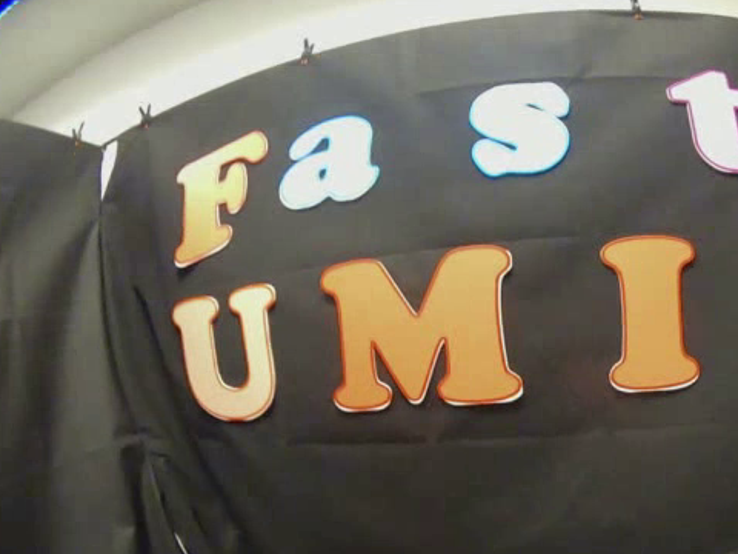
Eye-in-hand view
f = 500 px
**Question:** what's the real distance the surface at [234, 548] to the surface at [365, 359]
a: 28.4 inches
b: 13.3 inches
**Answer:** a: 28.4 inches

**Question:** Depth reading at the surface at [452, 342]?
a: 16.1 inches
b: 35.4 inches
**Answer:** b: 35.4 inches

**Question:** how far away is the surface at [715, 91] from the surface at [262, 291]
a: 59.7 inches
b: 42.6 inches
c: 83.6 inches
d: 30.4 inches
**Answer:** b: 42.6 inches

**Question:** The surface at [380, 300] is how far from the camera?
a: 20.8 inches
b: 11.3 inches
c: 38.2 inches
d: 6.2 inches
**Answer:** c: 38.2 inches

